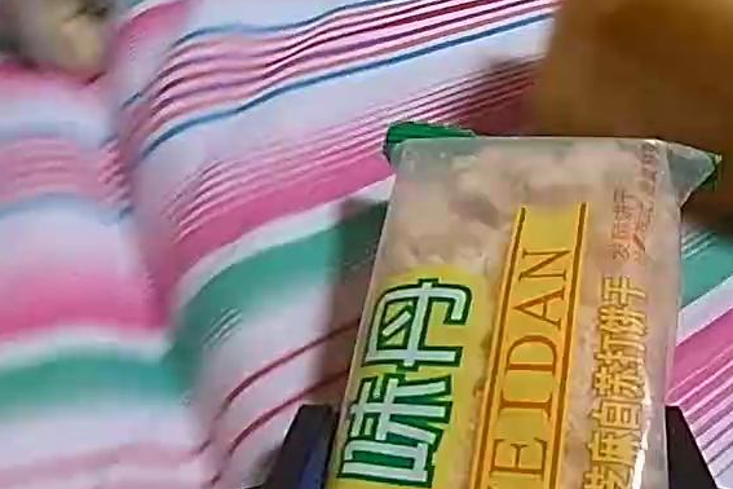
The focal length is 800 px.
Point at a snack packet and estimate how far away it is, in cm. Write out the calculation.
Pixel: (503, 452)
Endpoints: (333, 445), (666, 461)
Apparent span = sqrt((666 - 333)**2 + (461 - 445)**2) = 333 px
True span ~ 4.4 cm
Distance = focal length * true span / apparent span = 800 * 4.4 / 333 = 10.6 cm
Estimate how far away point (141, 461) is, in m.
0.129
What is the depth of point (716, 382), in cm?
14.2
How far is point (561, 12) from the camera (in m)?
0.168
